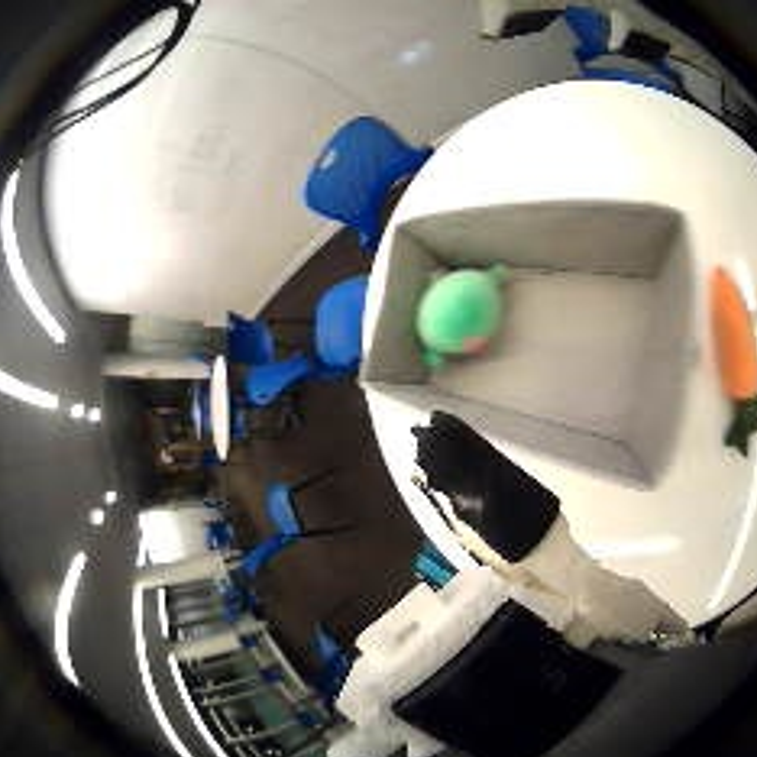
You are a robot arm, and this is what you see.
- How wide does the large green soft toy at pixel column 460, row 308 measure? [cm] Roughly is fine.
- 11 cm
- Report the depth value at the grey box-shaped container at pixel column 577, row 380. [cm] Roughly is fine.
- 28 cm
